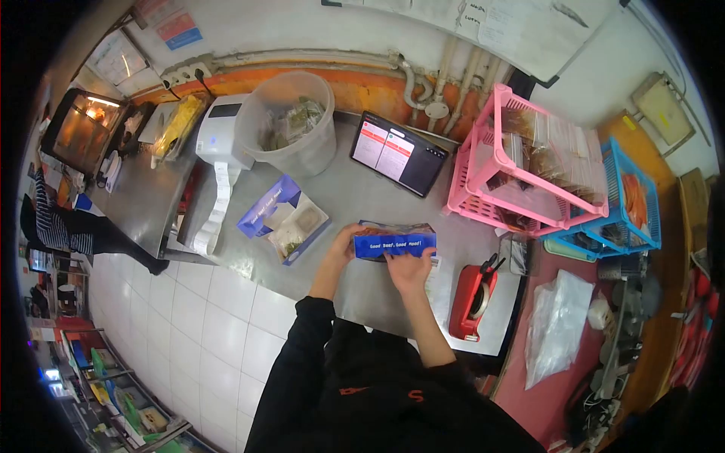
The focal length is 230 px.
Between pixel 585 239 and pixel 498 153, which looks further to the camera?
pixel 585 239

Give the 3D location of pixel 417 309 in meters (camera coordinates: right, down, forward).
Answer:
(0.092, 0.152, 0.438)

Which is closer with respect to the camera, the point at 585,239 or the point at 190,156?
the point at 585,239

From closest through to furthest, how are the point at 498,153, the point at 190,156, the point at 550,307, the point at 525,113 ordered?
the point at 498,153 < the point at 525,113 < the point at 550,307 < the point at 190,156

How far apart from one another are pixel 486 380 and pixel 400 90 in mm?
1265

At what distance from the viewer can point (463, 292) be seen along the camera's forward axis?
0.56 m

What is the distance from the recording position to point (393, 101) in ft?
1.93

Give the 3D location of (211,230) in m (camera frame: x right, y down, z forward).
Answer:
(-0.501, -0.009, 0.607)

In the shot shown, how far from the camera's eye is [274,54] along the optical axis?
454mm

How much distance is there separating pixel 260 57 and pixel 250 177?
0.40m

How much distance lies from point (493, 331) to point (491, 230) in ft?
0.98

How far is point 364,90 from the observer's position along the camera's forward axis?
56.7 centimetres

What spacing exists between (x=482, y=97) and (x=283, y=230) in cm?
61.6

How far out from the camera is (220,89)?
617mm

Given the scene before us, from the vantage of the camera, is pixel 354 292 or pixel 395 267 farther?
pixel 354 292

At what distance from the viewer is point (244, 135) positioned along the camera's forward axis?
53.2cm

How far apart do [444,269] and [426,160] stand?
0.970 ft

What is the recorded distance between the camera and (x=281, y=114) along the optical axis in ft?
1.99

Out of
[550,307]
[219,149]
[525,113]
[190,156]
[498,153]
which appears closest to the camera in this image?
[498,153]

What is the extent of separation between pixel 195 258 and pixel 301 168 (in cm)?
63.3

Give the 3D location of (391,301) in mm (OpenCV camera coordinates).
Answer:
(55, 186, 610)

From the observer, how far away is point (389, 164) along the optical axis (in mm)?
628

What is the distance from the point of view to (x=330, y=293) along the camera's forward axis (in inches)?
17.82
